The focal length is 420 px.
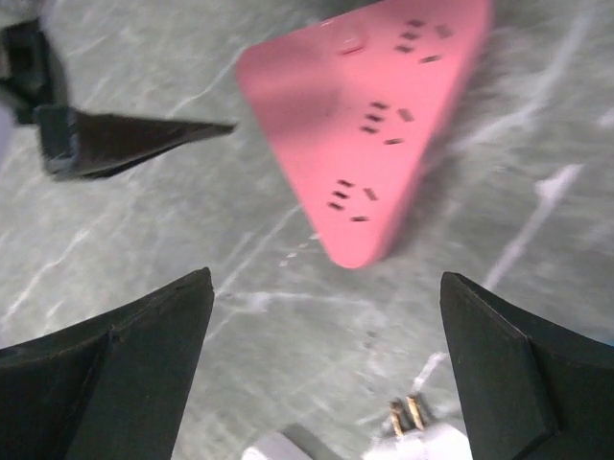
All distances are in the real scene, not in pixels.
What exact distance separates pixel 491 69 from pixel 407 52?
1.89 inches

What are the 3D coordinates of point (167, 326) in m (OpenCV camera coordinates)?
(-0.038, 0.026, 0.117)

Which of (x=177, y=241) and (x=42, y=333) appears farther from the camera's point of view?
(x=42, y=333)

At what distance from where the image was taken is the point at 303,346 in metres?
0.265

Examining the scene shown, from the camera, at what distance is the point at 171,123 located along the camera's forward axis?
20.1cm

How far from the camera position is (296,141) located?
0.730ft

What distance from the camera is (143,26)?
368mm

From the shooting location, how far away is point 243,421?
0.290 meters

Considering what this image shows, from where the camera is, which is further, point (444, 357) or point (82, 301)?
point (82, 301)

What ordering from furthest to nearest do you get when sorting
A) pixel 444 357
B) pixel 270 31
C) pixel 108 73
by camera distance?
pixel 108 73, pixel 270 31, pixel 444 357

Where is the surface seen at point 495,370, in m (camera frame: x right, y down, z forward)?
(0.044, 0.033, 0.093)

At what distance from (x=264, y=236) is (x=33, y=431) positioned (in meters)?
0.219

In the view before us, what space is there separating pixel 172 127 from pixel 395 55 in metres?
0.112

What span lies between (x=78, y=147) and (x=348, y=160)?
11.9 centimetres

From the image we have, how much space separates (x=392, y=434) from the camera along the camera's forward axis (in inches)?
9.03

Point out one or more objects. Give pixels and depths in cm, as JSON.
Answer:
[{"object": "white plug", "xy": [437, 436], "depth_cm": 20.2}]

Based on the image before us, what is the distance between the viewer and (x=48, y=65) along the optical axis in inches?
7.13

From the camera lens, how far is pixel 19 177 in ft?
1.569
